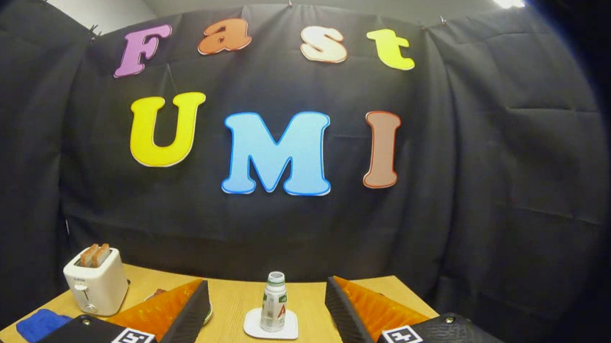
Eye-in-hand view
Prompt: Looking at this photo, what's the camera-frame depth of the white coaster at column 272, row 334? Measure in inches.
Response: Roughly 16.9in from the viewpoint.

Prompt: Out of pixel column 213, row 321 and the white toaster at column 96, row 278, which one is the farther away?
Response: Pixel column 213, row 321, it's more distant.

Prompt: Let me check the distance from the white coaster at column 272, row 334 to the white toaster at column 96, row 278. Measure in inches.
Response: Best guess: 18.1in.

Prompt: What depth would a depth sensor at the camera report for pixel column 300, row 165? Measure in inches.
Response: Somewhere near 29.5in.

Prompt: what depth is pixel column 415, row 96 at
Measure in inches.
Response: Its depth is about 32.2in.

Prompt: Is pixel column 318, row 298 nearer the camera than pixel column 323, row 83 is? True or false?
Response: True.

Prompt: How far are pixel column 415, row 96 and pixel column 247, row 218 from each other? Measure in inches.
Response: roughly 32.3in

